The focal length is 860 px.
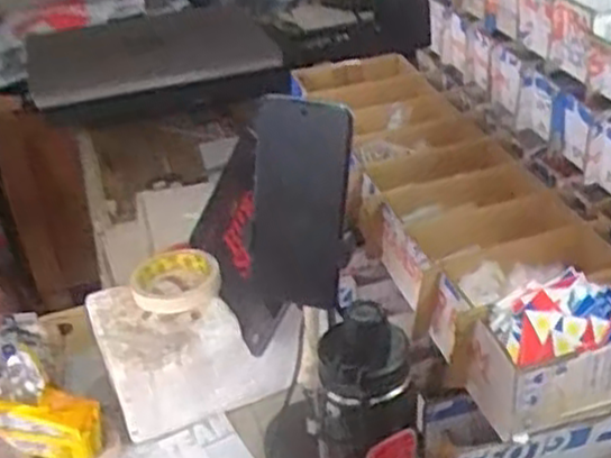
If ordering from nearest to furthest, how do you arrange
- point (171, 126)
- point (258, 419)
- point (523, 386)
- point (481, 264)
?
1. point (523, 386)
2. point (481, 264)
3. point (258, 419)
4. point (171, 126)

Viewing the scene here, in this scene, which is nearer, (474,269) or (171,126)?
(474,269)

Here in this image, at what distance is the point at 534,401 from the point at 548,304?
8.4 cm

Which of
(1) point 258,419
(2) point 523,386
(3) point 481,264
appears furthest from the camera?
(1) point 258,419

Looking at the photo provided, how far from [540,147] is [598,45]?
0.455 feet

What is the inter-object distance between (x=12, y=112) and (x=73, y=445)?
1.546 metres

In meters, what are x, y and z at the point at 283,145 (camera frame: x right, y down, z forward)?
(-0.019, -0.074, 0.757)

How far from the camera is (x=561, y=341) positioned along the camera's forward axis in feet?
2.209

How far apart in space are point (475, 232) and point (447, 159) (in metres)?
0.134

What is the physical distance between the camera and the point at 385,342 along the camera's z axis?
0.616 metres

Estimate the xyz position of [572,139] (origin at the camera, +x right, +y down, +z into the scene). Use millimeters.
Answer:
(269, -90, 857)

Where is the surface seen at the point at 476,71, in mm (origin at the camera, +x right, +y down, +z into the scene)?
(205, -189, 1021)

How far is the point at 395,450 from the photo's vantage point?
0.645m

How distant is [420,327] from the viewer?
767mm

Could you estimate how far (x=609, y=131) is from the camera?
2.566 ft

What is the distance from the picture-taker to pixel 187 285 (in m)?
0.988

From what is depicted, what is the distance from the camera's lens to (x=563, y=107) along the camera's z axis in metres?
0.834

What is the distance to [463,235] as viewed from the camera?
84.7 cm

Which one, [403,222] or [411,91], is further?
[411,91]

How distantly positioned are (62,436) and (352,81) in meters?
0.572

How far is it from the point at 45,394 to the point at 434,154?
491 millimetres

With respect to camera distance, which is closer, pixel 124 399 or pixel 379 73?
pixel 124 399

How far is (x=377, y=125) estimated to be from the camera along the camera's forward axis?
1056mm
